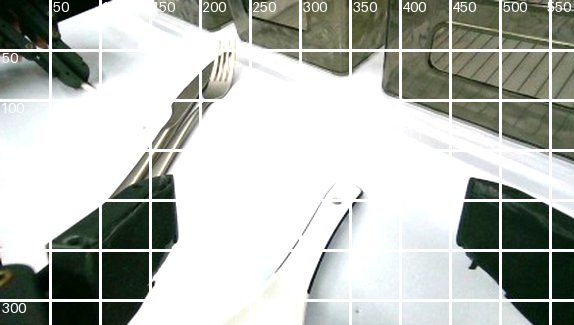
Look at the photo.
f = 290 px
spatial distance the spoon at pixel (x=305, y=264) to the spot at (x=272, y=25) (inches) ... 9
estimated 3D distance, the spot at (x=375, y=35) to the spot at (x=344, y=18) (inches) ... 2
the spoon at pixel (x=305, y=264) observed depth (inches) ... 6
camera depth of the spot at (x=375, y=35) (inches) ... 10
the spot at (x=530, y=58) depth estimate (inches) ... 9
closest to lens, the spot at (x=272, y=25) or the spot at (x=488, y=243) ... spot at (x=488, y=243)
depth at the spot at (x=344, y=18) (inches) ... 8
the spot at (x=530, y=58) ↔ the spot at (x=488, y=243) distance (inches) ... 9
